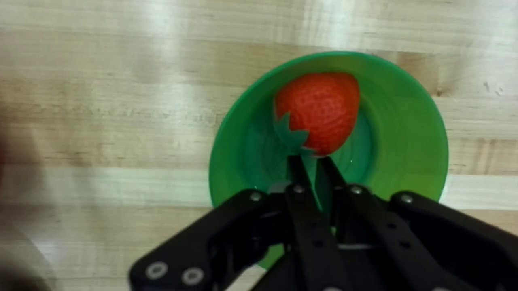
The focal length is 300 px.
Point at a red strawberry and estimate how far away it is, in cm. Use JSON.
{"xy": [319, 98], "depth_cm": 14.6}
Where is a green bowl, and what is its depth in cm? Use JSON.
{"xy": [391, 158], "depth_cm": 18.2}
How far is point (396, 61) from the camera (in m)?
0.182
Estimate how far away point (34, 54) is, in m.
0.166
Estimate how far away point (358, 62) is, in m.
0.149
